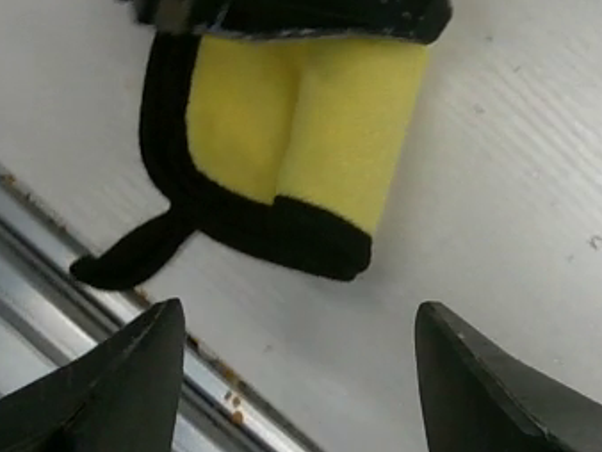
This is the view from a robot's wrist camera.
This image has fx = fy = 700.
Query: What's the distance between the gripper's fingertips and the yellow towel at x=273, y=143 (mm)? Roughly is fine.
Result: 93
